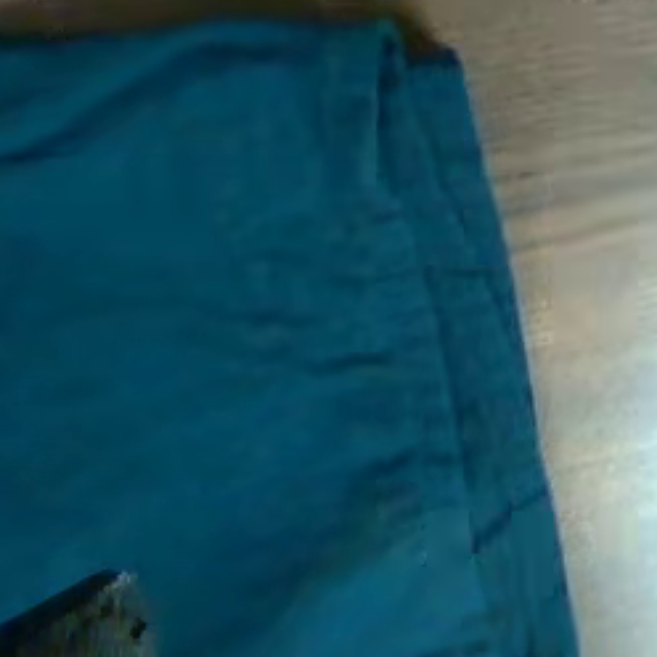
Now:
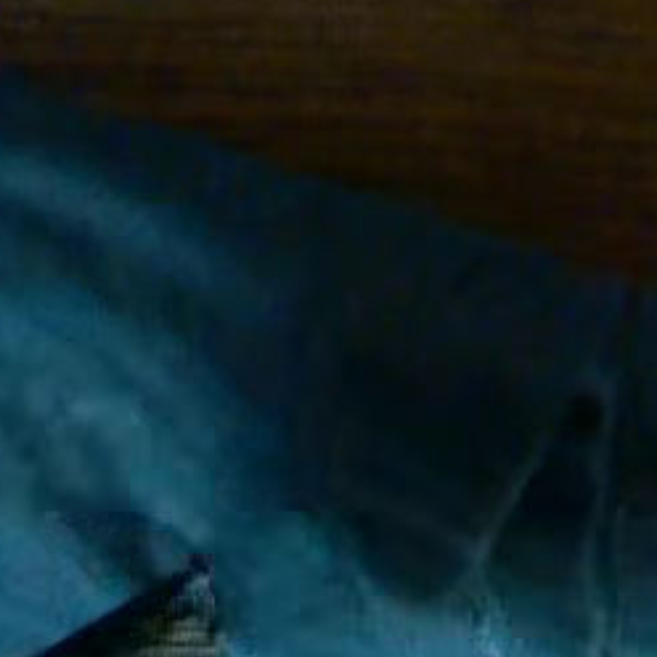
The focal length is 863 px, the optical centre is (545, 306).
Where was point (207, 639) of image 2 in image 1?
on the gripper
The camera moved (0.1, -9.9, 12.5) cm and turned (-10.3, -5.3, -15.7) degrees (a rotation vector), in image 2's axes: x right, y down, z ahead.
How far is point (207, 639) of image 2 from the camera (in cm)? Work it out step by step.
Same point in image 1: it moves with the camera, so can't triangulate
Estimated depth ≈ 9.2 cm
